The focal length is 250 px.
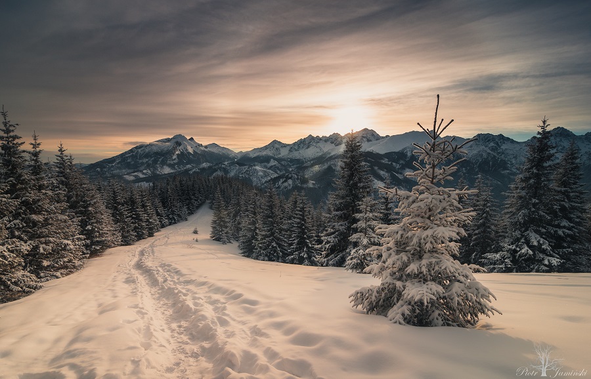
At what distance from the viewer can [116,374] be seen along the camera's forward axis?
4695 millimetres

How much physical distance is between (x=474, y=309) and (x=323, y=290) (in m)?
5.50

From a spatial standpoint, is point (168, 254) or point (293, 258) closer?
point (168, 254)

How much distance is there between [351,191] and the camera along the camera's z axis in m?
19.0

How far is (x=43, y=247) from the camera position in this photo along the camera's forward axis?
16.5m

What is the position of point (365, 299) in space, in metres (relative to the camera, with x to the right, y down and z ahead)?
(1.72, 2.72, 6.07)

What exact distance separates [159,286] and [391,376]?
11709mm

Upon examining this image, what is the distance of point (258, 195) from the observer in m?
62.1

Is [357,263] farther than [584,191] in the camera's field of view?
No

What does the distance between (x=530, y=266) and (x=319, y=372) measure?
23258mm

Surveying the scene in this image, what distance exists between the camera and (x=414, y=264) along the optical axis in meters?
5.43

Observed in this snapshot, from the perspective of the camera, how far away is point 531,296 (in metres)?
7.88

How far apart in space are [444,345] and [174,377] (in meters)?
5.28

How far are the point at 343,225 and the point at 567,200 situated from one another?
1846 centimetres

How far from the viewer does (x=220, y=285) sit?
10773 mm

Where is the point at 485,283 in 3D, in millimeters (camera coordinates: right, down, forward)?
(8111, 4020, 10555)

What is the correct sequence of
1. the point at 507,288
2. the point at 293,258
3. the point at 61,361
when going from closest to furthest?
the point at 61,361 < the point at 507,288 < the point at 293,258

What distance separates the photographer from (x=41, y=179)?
18750 millimetres

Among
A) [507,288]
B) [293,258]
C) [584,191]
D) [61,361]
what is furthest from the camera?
[293,258]

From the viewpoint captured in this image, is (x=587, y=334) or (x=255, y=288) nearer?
(x=587, y=334)

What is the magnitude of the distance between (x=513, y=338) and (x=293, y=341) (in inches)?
169

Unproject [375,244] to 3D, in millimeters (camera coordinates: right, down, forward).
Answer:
(5185, 3606, 16078)

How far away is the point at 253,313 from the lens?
7.51 meters
